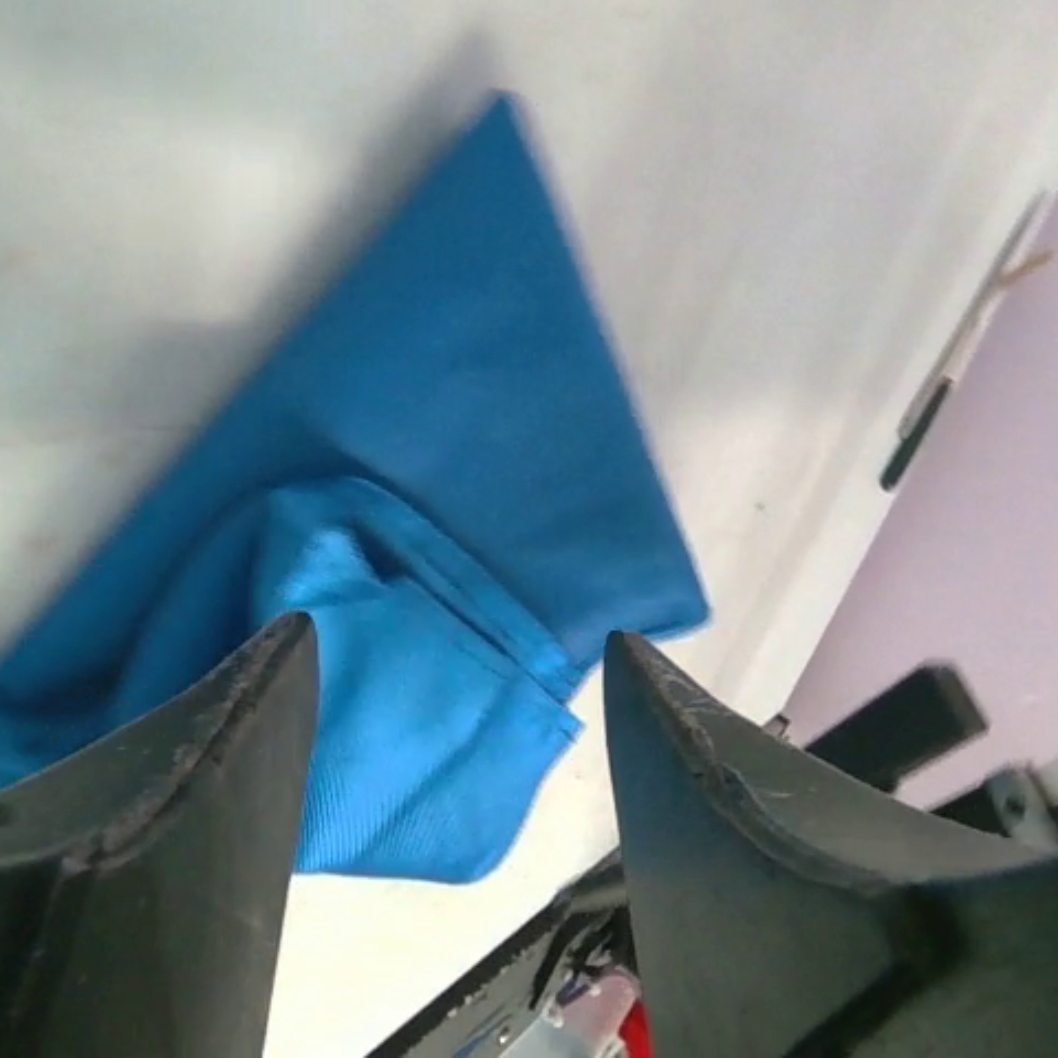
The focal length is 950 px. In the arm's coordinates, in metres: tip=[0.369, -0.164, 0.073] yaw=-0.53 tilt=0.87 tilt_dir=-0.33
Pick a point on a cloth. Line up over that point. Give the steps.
Cloth: pixel (422, 452)
Spot straight below the gripper: (241, 503)
Gap right in the image ≈ 0.048 m
Gap up in the image ≈ -0.016 m (as if seen from straight overhead; perspective puts the point's pixel above the landing spot)
Image right, in the arm's axes = (cos(yaw), sin(yaw)) = (cos(-0.53), sin(-0.53)) = (0.863, -0.506)
Image up, in the arm's axes = (-sin(yaw), cos(yaw)) = (0.506, 0.863)
Move = gap right * image right + gap up * image up = 0.048 * (0.863, -0.506) + (-0.016) * (0.506, 0.863) = (0.033, -0.038) m
New position = tip + move = (0.369, -0.164) + (0.033, -0.038) = (0.402, -0.202) m
Distance to move = sqrt(0.033^2 + (-0.038)^2) = 0.050 m
Lined up before moving (within 0.02 m)? 0.050 >= 0.02, so no
